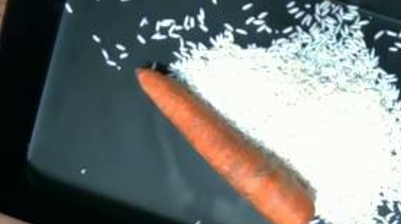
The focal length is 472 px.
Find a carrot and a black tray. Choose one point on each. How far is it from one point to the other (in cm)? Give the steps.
Carrot: at (220, 168), depth ≈ 27.2 cm
Black tray: at (63, 126), depth ≈ 29.9 cm
Offset in the image plane ≈ 10.6 cm
Depth offset = 29.9 - 27.2 = 2.7 cm
Straight-line distance = √(offset in the image plane² + depth offset²) = √(10.6² + 2.7²) = 10.9 cm
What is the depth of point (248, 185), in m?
0.27
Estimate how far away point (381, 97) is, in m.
0.28
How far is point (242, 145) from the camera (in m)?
0.27
